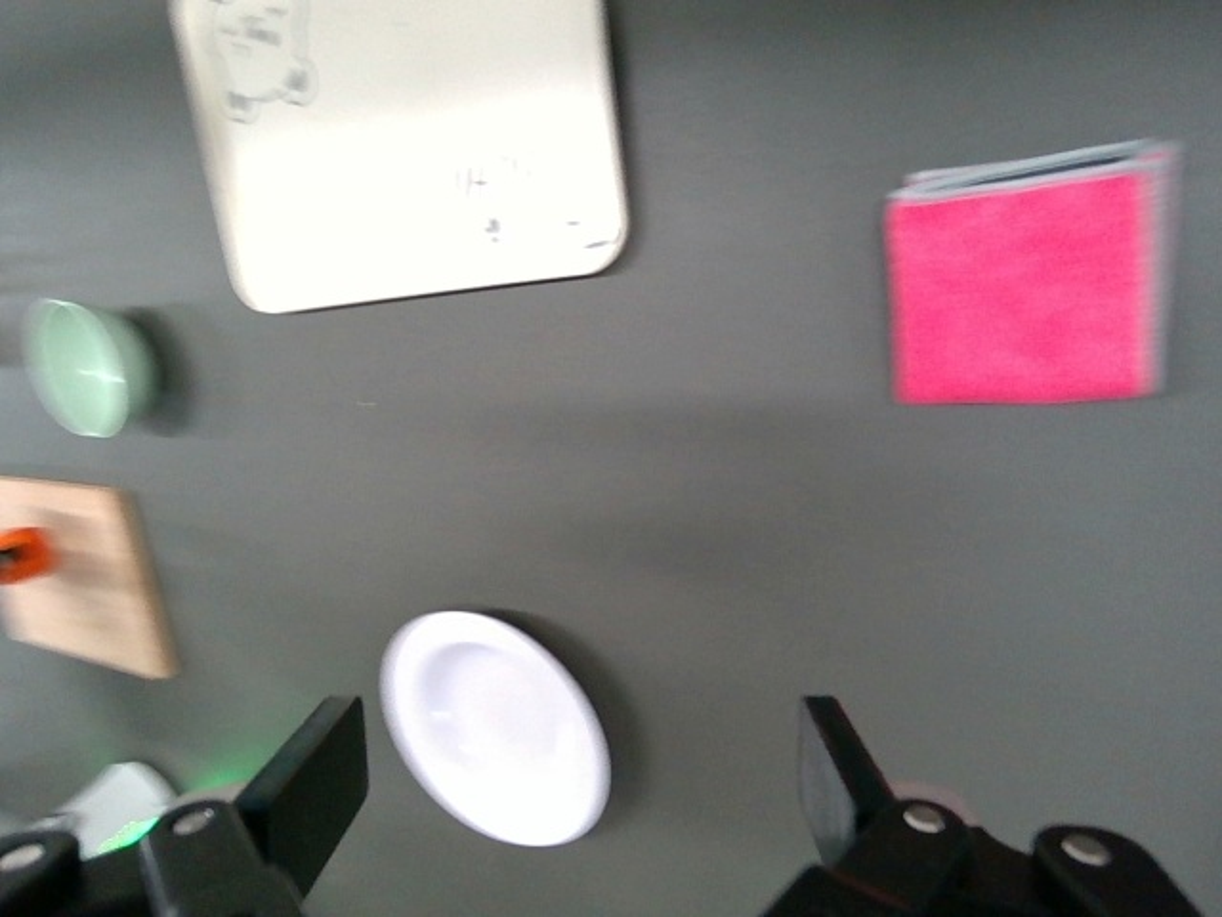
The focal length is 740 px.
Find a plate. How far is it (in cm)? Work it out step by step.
Position in the image: (493, 726)
Edges: (411, 623), (580, 835)
Size in the image = sqrt((580 - 411)**2 + (835 - 623)**2) = 271 px
Actual size ~ 22.4 cm
Depth = focal length * actual size / size in the image = 740 * 22.4 / 271 = 61.2 cm
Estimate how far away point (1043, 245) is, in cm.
36.4
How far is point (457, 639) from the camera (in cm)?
61.3
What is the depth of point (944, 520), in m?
0.44
